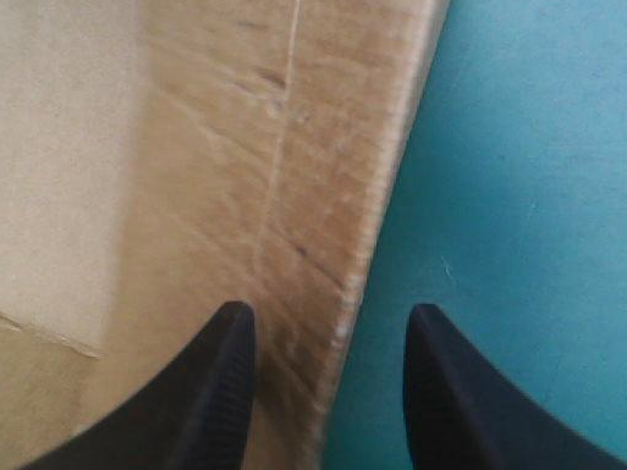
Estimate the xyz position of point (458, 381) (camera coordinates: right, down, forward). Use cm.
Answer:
(2.1, 2.1, 9.0)

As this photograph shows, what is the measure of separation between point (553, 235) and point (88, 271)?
17.2 centimetres

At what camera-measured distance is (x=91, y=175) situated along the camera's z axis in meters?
0.233

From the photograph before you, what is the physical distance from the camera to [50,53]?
0.227m

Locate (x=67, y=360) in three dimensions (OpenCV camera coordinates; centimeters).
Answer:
(-9.7, 4.9, 24.7)

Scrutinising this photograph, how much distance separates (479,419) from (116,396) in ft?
0.578

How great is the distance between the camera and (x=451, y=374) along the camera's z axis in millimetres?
92

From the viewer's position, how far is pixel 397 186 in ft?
0.683

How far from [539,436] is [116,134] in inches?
7.51

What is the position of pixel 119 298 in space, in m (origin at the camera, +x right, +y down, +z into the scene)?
(-0.073, 0.024, 0.232)

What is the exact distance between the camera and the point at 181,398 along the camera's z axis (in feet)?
0.278

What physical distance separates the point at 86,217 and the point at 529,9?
177 mm

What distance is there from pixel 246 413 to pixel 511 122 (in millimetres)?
132

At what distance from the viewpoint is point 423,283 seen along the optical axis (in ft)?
0.695

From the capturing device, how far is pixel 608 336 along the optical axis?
0.656ft

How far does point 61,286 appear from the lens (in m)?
0.245

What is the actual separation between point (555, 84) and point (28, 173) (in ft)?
0.646

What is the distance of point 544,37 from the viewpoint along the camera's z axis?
18.9 centimetres
